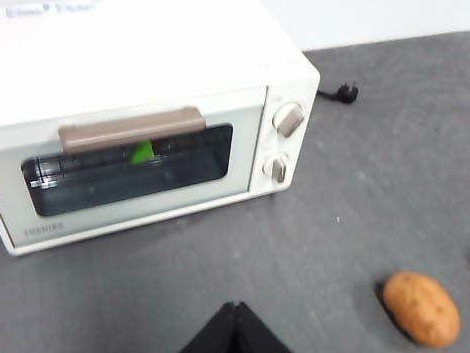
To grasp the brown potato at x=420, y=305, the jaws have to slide right.
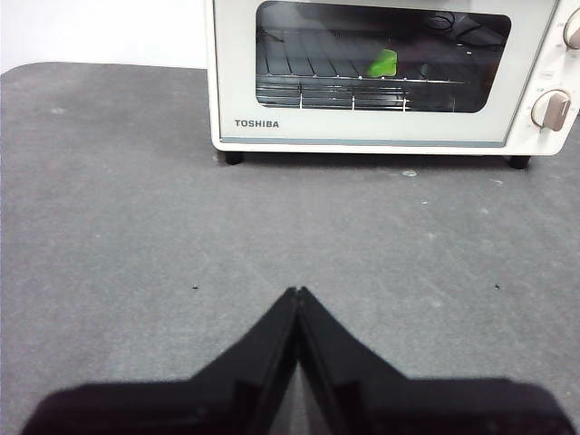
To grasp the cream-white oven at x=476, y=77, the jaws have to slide right.
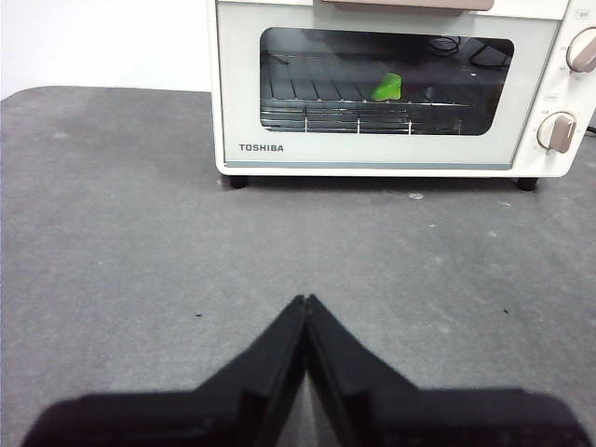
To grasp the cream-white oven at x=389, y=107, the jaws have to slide right.
